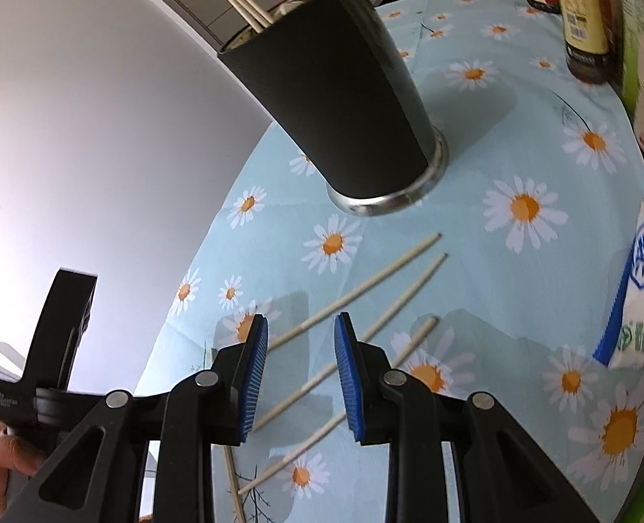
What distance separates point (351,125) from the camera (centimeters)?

17.3 centimeters.

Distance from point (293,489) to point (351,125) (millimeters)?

246 millimeters.

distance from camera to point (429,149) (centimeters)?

21.0 centimeters.

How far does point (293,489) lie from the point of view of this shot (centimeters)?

16.1 centimeters.

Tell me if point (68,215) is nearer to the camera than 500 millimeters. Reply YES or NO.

NO.

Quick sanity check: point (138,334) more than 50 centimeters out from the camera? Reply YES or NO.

YES.

